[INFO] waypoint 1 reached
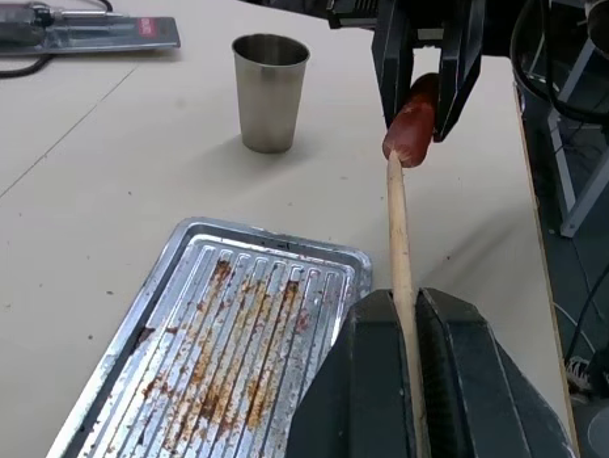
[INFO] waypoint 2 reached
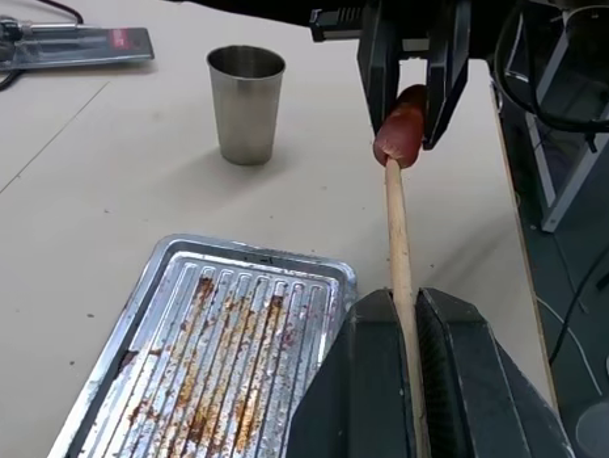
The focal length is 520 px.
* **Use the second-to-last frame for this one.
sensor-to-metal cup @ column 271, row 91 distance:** 0.412m
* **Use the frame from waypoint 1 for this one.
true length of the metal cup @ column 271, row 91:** 0.098m
